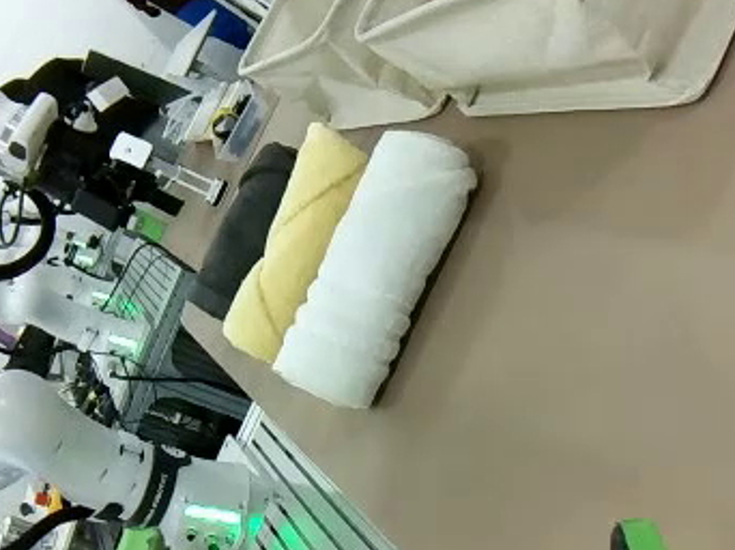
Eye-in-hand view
camera distance: the spot at pixel x=67, y=168 less than the spot at pixel x=493, y=331? Answer yes or no. No
depth from camera for the spot at pixel x=458, y=16
No need to be exact. 19 inches
How far is the spot at pixel x=125, y=520 from me, looking through this camera? No need to be exact. 39 inches
Is the spot at pixel x=482, y=129 less than 10 inches out from the lens? Answer yes or no. No
How far back from the lens is the spot at pixel x=185, y=16? No need to be exact. 191 inches
how far away is the spot at pixel x=291, y=132 from the camera in this shot
No need to be exact. 43 inches
